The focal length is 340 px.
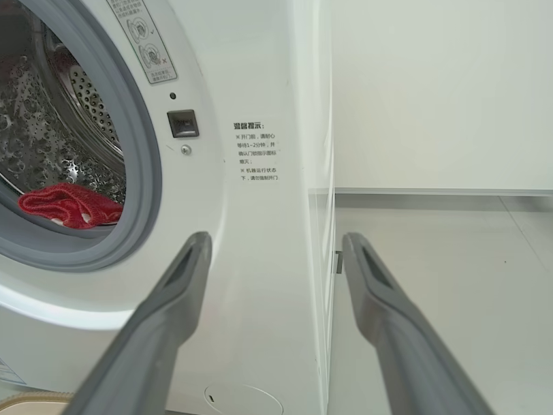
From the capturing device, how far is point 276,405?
16.70 inches

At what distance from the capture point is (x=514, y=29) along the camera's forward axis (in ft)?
2.11

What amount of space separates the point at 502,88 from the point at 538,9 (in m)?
0.15

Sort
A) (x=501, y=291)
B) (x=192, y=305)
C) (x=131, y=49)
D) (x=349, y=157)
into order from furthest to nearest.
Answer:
(x=349, y=157)
(x=501, y=291)
(x=131, y=49)
(x=192, y=305)

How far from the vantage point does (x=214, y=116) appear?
0.743ft

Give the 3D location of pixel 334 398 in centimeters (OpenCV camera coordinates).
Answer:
(8.9, 29.3, 51.1)

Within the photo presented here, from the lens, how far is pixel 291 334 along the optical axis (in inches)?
13.46

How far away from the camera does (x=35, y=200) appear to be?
0.41 meters

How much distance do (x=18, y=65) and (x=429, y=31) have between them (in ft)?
2.48

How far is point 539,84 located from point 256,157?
74.8 cm

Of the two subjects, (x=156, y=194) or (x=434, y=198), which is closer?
(x=156, y=194)

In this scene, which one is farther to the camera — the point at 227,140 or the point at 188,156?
the point at 188,156

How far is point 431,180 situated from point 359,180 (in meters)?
0.18

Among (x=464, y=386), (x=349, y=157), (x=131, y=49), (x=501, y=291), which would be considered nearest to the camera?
(x=464, y=386)

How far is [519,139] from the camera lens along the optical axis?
763 mm

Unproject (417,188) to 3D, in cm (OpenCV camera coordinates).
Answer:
(36.6, -4.9, 88.4)

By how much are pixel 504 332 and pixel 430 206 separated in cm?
41.4

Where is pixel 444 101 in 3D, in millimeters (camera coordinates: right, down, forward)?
(368, -233, 746)

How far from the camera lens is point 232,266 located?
0.984 feet

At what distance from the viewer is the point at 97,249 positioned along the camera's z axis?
0.34m

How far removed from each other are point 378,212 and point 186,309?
902 millimetres

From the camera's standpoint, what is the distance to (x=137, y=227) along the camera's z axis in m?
0.31
